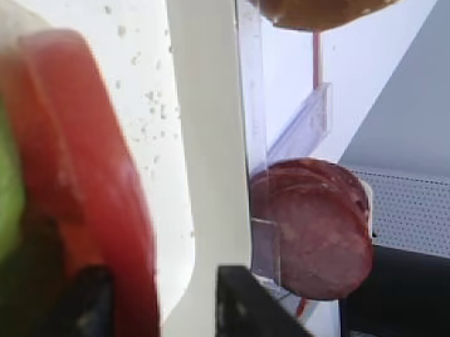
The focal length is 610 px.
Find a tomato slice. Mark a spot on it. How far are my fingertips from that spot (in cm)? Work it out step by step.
Where the fingertips would meet: pixel (167, 308), depth ≈ 12.1 cm
Tomato slice: pixel (81, 176), depth ≈ 10.4 cm
Ahead = object depth − fingertip depth = 10.4 − 12.1 = -1.7 cm
Right of the fingertips ≈ -1.5 cm
Down from the fingertips ≈ -2.6 cm
Total distance = √(ahead² + right² + down²) = √((-1.7)² + (-1.5)² + (-2.6)²) = 3.4 cm
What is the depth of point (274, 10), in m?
0.240
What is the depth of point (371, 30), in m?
0.534
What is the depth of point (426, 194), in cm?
170.6
